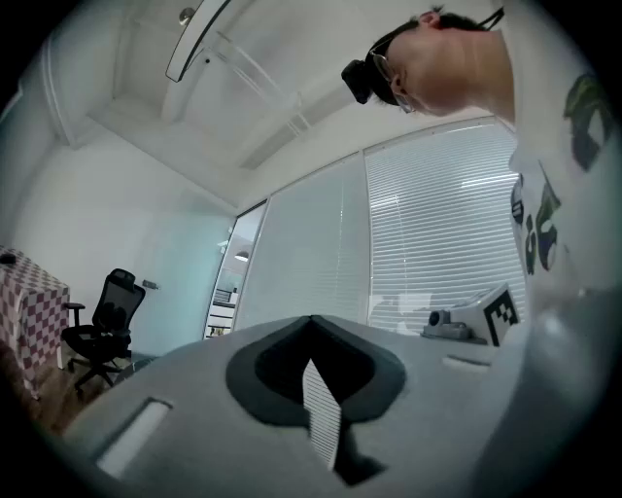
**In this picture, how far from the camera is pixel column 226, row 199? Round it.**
2.3 m.

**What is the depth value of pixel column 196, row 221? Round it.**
1.8 m.

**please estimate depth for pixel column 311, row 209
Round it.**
1.1 m.

